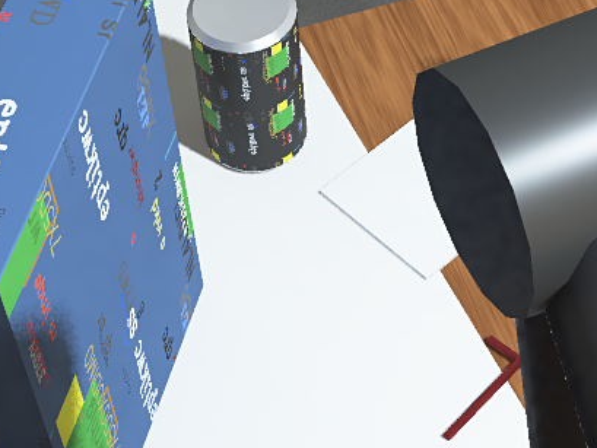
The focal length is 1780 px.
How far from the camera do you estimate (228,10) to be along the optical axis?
106.5 centimetres

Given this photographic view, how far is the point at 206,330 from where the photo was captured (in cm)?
107.7

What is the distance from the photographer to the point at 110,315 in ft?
3.030

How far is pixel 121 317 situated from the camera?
0.944m

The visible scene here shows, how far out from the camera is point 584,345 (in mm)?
473

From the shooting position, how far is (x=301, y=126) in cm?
113.6

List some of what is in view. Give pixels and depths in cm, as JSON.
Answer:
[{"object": "hex key", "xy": [488, 390], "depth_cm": 103.4}, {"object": "box", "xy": [50, 251], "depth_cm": 81.8}, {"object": "can", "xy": [248, 70], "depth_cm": 106.4}]

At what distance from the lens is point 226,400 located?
41.22 inches

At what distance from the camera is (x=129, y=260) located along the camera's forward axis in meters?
0.937
